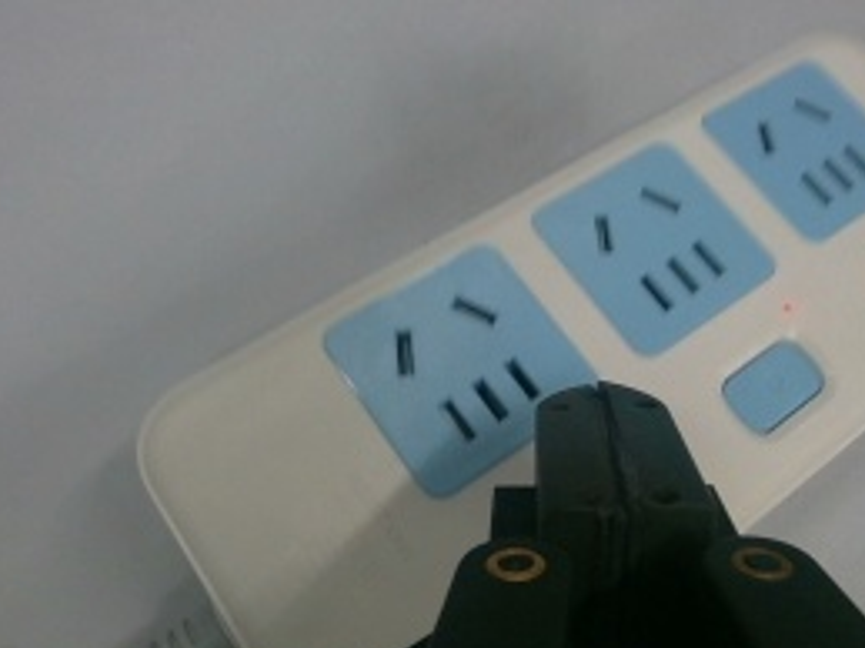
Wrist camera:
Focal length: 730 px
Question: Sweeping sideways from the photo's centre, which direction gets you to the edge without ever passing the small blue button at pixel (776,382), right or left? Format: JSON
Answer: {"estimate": "left"}

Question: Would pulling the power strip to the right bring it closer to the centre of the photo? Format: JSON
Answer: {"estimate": "no"}

